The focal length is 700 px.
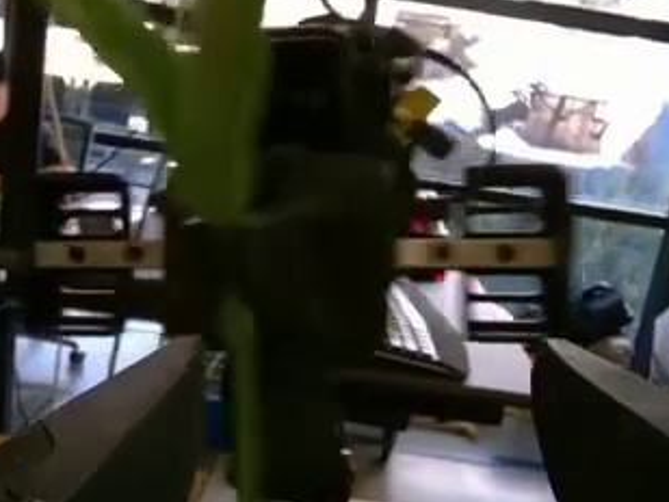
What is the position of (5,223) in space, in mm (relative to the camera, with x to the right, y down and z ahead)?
(-456, -38, 953)

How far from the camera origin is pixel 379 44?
0.235 metres

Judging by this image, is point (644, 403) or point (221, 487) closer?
point (644, 403)

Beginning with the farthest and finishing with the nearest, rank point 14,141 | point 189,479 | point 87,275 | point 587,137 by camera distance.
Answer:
point 587,137, point 14,141, point 87,275, point 189,479

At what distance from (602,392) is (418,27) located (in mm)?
3320

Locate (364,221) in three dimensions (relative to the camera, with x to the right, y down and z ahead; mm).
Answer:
(8, -8, 181)

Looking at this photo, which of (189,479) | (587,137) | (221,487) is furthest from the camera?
(587,137)

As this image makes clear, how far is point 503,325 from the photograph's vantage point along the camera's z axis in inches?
8.43

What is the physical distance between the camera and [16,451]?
67 millimetres

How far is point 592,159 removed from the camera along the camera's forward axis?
3.338 metres

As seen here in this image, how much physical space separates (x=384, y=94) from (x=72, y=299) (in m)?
0.125

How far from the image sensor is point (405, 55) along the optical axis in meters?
0.238

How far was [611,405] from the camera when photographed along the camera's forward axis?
8.2 centimetres

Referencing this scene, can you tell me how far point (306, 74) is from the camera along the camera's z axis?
23.5 cm

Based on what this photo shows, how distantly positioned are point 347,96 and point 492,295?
0.081 metres

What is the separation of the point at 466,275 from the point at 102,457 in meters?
0.160

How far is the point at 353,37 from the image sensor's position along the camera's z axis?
0.234 metres

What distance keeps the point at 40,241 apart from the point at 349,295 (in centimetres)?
11.7

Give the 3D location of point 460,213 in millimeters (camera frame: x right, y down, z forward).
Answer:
(38, -12, 215)

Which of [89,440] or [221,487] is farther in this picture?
[221,487]

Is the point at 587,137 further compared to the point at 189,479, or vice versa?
the point at 587,137

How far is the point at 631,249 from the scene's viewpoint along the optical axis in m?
3.425

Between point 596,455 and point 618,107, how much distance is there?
3503 millimetres
